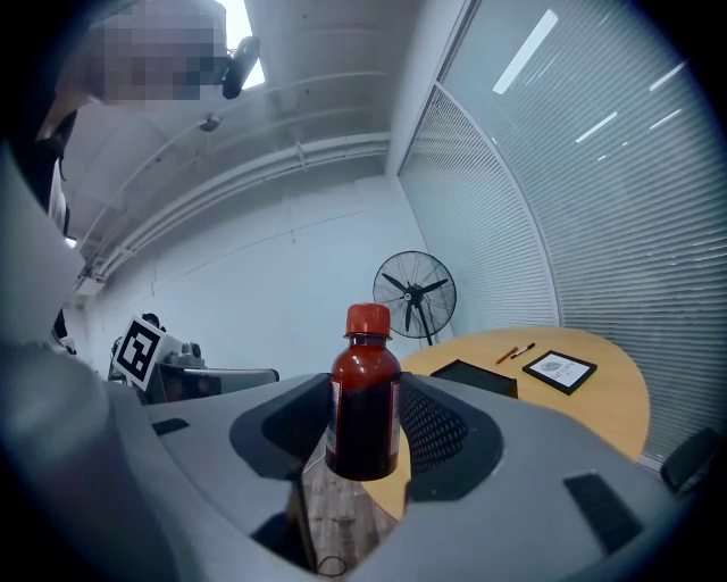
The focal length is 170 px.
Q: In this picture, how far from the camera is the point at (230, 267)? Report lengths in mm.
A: About 1727 millimeters from the camera.
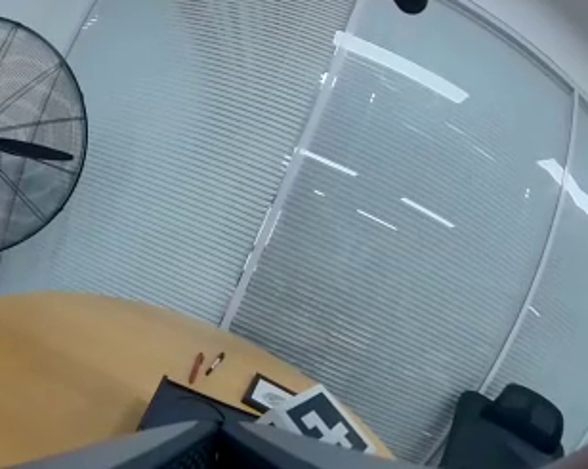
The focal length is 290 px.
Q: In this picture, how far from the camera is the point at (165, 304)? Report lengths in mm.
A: About 949 millimeters from the camera.
